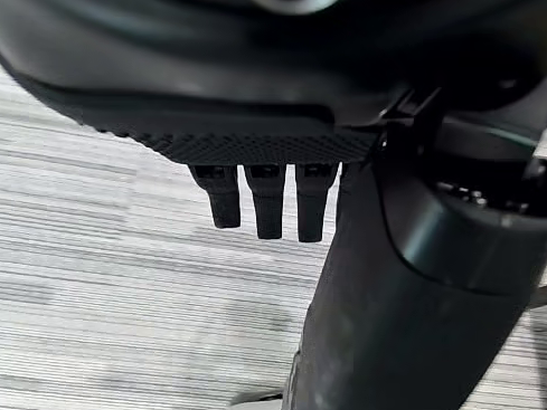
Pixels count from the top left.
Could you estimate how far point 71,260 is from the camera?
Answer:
525 millimeters
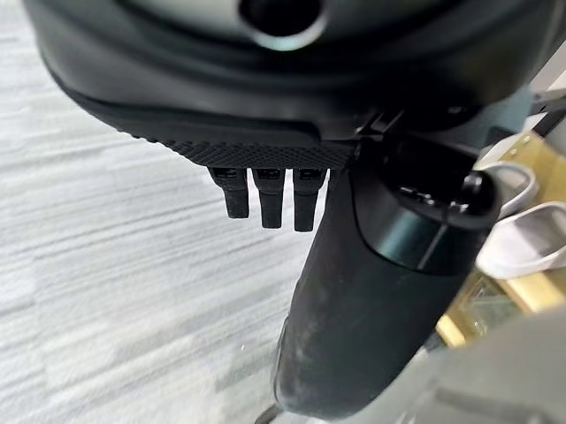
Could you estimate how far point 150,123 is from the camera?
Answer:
61 millimeters
